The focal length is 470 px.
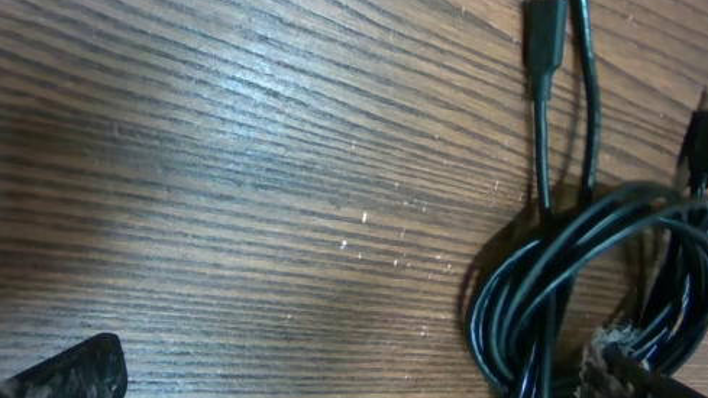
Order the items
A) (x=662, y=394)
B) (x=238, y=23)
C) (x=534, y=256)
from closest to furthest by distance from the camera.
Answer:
(x=662, y=394) → (x=238, y=23) → (x=534, y=256)

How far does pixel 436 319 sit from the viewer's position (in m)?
0.166

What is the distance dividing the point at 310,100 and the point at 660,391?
0.105m

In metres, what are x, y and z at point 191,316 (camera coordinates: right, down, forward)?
(-0.044, 0.032, 0.129)

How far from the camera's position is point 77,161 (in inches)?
4.44

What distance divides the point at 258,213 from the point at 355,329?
0.051 meters

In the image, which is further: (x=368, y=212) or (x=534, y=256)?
(x=534, y=256)

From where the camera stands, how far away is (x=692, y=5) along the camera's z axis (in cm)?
20.3

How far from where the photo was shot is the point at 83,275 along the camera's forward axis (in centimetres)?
11.7

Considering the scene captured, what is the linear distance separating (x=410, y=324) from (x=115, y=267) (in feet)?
0.308

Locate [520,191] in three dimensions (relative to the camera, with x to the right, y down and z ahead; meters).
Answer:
(0.062, -0.003, 0.175)

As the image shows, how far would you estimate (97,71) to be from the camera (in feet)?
0.368

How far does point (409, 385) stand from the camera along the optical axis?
165 millimetres

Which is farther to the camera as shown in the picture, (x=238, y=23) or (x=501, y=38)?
(x=501, y=38)

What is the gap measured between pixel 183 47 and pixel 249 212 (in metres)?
0.046

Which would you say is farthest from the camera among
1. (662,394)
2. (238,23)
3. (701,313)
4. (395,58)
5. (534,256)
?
(701,313)

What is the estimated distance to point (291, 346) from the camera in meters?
0.144

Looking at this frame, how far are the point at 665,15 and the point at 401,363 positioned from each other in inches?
7.15

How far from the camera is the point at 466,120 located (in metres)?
0.160

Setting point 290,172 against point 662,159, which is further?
point 662,159

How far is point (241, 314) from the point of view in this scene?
135mm

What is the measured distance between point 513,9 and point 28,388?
0.167m

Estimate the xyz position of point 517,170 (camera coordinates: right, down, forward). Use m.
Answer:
(0.060, -0.011, 0.172)
